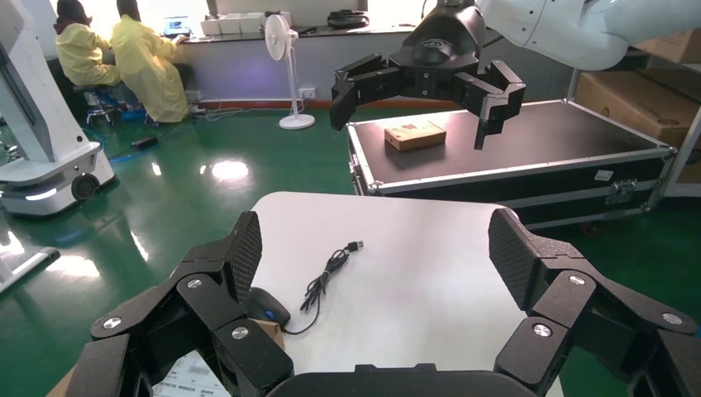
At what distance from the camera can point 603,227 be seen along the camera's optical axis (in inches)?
76.47

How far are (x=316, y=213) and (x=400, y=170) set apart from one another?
0.767 m

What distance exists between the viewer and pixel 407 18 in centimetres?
335.3

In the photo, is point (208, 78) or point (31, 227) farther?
point (208, 78)

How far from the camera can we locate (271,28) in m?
2.939

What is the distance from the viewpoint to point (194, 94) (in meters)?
3.855

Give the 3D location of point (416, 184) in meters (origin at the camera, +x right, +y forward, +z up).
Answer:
(0.255, 1.420, 0.075)

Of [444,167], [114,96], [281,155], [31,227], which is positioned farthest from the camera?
[114,96]

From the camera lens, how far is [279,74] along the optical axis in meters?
3.644

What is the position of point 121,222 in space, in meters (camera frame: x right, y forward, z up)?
(-1.420, 2.210, -0.124)

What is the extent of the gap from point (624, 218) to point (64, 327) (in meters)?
2.869

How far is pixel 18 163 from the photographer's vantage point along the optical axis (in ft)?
7.485

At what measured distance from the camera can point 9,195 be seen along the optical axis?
219.1 cm

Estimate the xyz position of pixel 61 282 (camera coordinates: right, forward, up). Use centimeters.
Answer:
(-144.7, 177.8, -39.7)

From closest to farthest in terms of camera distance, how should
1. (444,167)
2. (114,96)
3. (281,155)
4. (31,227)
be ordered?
1. (444,167)
2. (31,227)
3. (281,155)
4. (114,96)

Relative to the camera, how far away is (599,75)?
96.53 inches

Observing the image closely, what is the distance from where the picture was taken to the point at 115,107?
3851 millimetres

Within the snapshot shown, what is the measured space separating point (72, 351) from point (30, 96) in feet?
5.219

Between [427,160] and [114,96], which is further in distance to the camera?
[114,96]

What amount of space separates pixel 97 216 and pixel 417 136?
2053 millimetres

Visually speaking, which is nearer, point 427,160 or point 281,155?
point 427,160

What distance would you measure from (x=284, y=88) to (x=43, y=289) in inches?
105.27

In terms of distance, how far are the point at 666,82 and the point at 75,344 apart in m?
3.482
